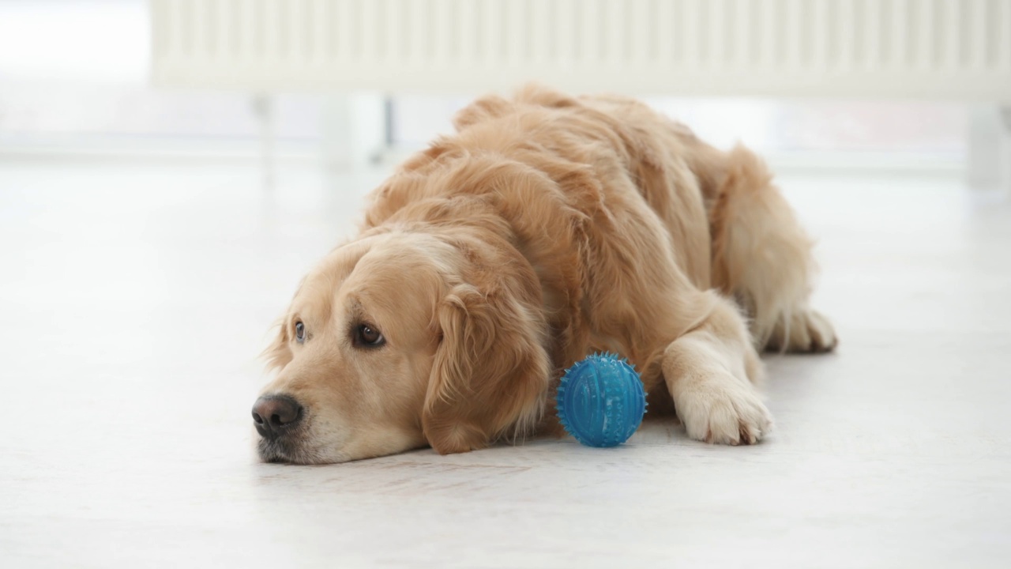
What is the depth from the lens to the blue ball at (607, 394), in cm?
192.4
